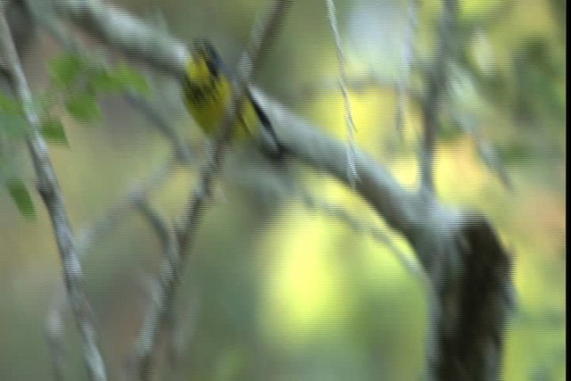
[request] Please, the length of the green leaf located at (x=121, y=80)?
[reply] Around 4.4 cm.
[request] Depth of the green leaf located at (x=121, y=80) from the viewer?
[reply] Around 70.6 cm.
